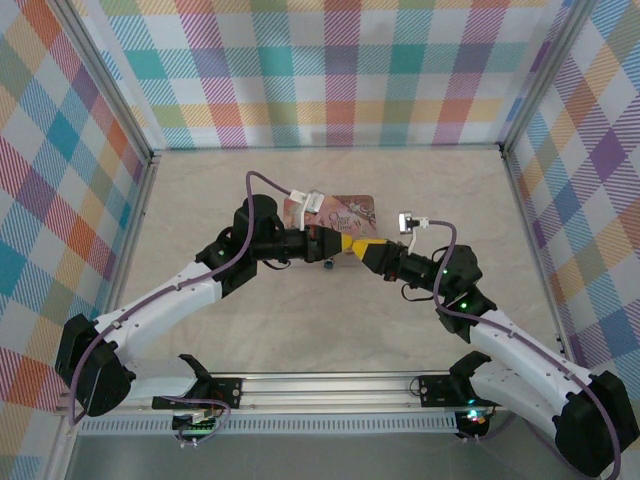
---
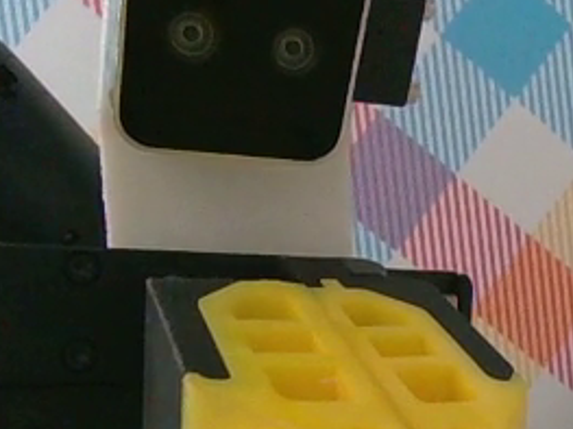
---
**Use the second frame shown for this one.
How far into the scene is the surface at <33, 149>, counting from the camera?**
It's about 9.0 inches away.

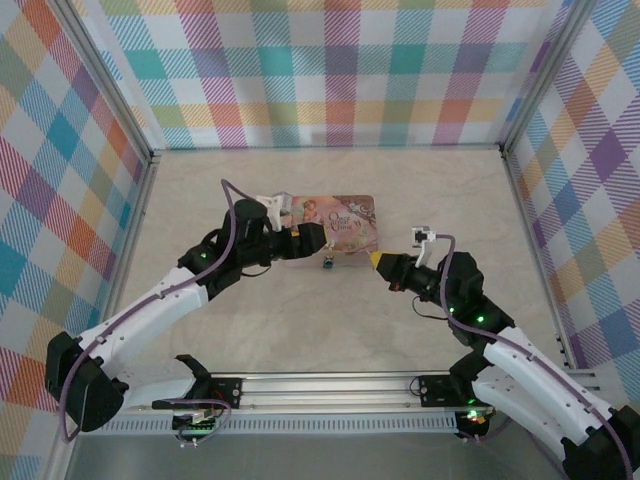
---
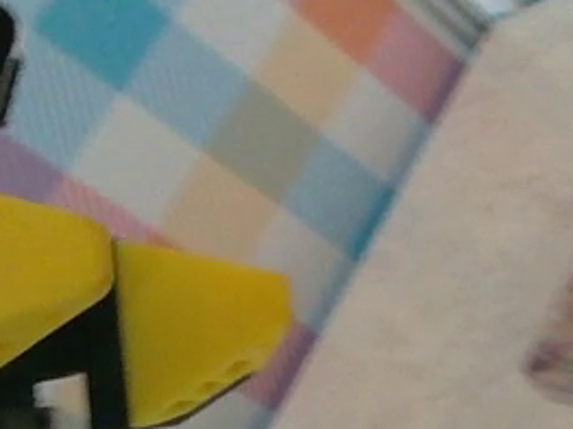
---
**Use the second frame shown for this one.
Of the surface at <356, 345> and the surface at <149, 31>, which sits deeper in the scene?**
Looks like the surface at <149, 31>.

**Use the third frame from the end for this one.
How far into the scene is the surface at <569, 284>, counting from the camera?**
It's 29.9 inches away.

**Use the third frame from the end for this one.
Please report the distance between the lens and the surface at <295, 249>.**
It's roughly 6.8 inches from the lens.

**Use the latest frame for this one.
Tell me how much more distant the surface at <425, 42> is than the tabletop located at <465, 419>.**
16.9 inches.

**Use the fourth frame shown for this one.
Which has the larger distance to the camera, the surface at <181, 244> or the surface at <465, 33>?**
The farther one is the surface at <465, 33>.

